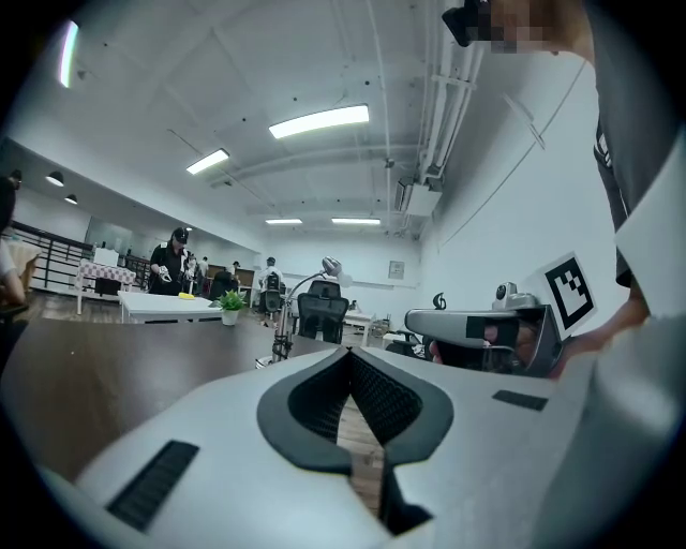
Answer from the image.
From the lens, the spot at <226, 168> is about 294.1 cm away.
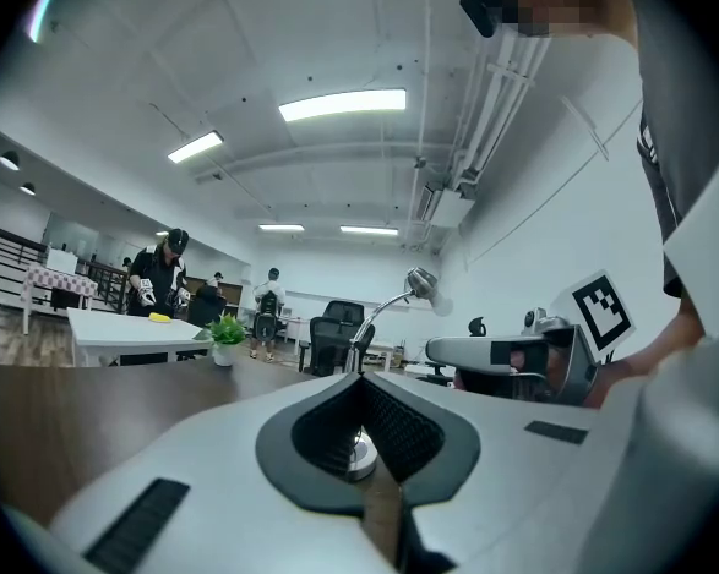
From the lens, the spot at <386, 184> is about 295.9 cm away.
